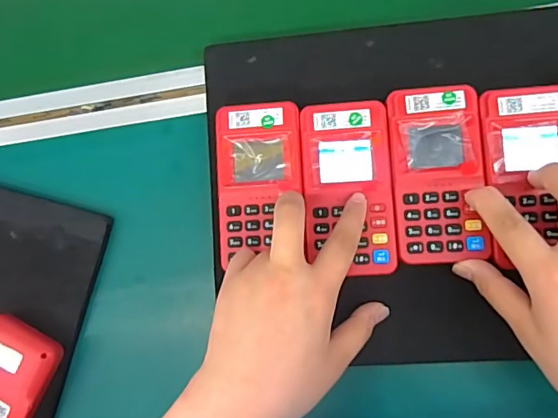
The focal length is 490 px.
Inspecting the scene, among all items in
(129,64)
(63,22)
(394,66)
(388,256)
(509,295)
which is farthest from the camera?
(129,64)

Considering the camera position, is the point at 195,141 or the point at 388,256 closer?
the point at 388,256

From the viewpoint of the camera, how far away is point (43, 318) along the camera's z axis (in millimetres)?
375

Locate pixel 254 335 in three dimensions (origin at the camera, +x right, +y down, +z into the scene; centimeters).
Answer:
(-1.4, 7.0, 27.4)

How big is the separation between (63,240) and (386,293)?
25.0 cm

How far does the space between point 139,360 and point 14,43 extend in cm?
33.9

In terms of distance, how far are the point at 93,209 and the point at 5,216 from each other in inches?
2.79

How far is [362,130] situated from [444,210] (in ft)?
0.26

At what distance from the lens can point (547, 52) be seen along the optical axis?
35.8 cm

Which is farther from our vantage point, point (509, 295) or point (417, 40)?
point (417, 40)

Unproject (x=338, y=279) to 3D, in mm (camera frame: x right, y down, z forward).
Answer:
(36, 42, 297)

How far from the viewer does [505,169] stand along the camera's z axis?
0.33 metres

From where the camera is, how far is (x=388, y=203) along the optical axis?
33.7 cm

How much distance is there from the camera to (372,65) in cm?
37.3

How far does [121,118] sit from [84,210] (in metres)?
0.08

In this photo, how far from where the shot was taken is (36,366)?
0.35 m

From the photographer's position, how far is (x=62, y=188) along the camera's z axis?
390 mm

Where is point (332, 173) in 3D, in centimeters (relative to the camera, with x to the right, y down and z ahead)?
(3.8, -2.5, 34.4)

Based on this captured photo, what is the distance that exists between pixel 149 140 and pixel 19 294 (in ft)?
0.51

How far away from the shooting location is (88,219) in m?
0.39

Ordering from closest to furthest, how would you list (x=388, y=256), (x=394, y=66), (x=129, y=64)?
(x=388, y=256), (x=394, y=66), (x=129, y=64)

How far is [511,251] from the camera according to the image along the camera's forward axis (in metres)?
0.29

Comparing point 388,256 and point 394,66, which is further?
point 394,66
